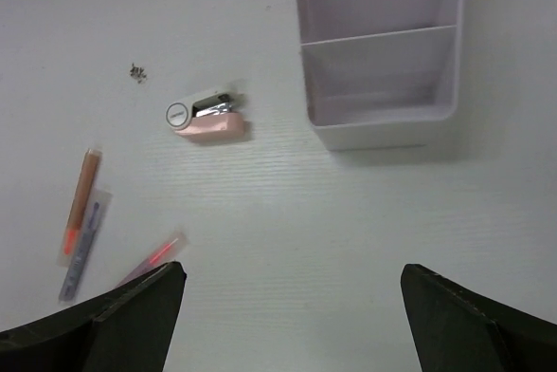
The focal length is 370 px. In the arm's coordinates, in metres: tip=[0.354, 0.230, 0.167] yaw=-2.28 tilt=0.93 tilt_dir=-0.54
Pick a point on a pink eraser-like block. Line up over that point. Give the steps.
Pink eraser-like block: at (210, 128)
Spot straight below the gripper: (337, 255)
Offset right in the picture: about -0.102 m
Offset up in the picture: about 0.107 m
Picture right, in the arm's axes = (cos(yaw), sin(yaw)) = (cos(-2.28), sin(-2.28)) = (-0.651, -0.759)
Picture up, in the arm's axes = (-sin(yaw), cos(yaw)) = (0.759, -0.651)
Move = offset right * picture right + offset up * picture up = -0.102 * (-0.651, -0.759) + 0.107 * (0.759, -0.651) = (0.148, 0.008) m
New position = tip + move = (0.354, 0.230) + (0.148, 0.008) = (0.502, 0.238) m
Length of the move = sqrt(0.148^2 + 0.008^2) = 0.148 m
Lined up before moving (within 0.02 m)? 0.148 >= 0.02, so no
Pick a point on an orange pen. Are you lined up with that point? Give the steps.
Orange pen: at (90, 164)
Spot straight below the gripper: (337, 255)
Offset right in the picture: about -0.237 m
Offset up in the picture: about 0.087 m
Picture right, in the arm's axes = (cos(yaw), sin(yaw)) = (cos(-2.28), sin(-2.28)) = (-0.651, -0.759)
Picture up, in the arm's axes = (-sin(yaw), cos(yaw)) = (0.759, -0.651)
Move = offset right * picture right + offset up * picture up = -0.237 * (-0.651, -0.759) + 0.087 * (0.759, -0.651) = (0.220, 0.123) m
New position = tip + move = (0.354, 0.230) + (0.220, 0.123) = (0.574, 0.353) m
Length of the move = sqrt(0.220^2 + 0.123^2) = 0.252 m
Lined up (within 0.02 m)? 0.252 >= 0.02, so no
